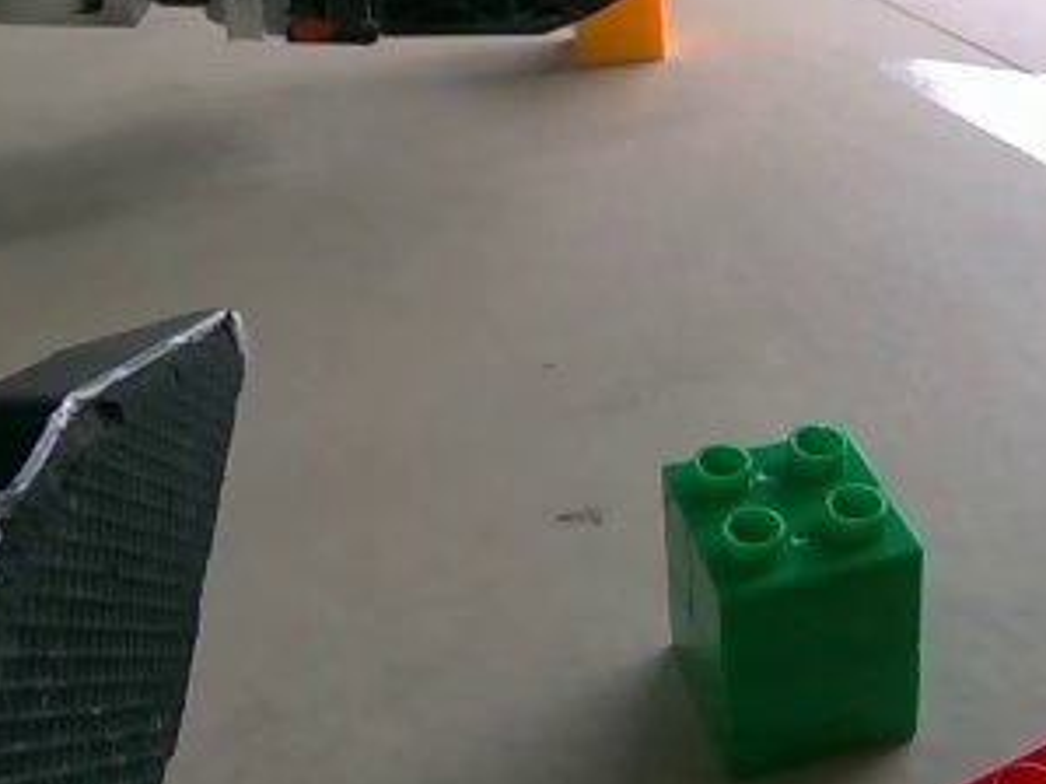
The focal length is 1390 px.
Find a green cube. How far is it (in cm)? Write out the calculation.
Pixel: (792, 561)
Edge pixels: (769, 446), (828, 755)
Apparent span = sqrt((828 - 769)^2 + (755 - 446)^2) = 315 px
True span: about 4.7 cm
Distance from the camera = focal length * true span / apparent span = 1390 * 4.7 / 315 = 20.7 cm
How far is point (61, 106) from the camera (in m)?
0.465
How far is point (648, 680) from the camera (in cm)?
22.7
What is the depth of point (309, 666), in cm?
23.4
